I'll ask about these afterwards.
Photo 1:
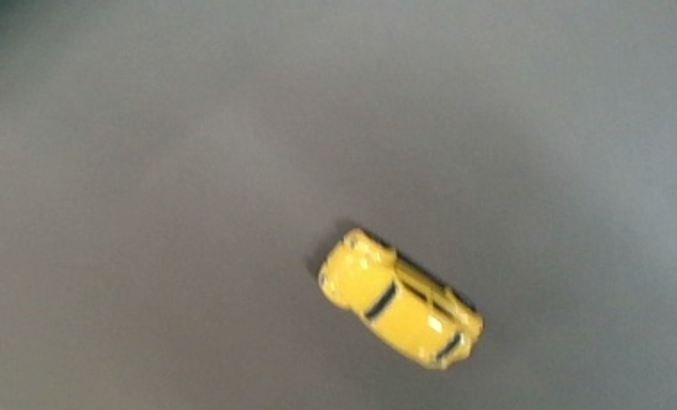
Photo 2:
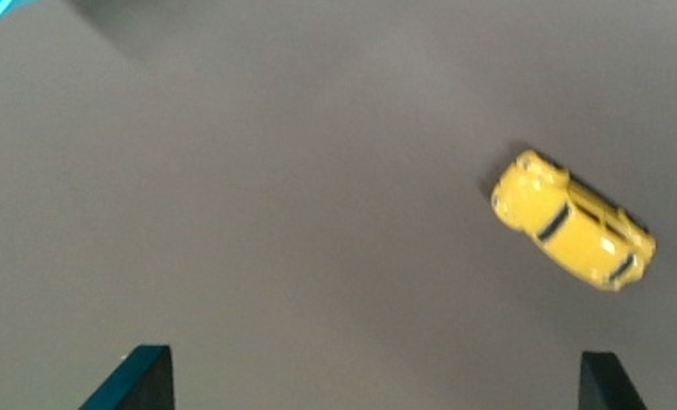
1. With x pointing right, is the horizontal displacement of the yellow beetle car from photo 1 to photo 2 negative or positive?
positive
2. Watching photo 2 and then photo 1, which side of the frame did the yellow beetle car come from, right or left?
right
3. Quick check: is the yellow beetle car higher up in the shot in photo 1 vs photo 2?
no
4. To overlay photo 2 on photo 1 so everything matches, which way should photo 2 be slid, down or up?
down
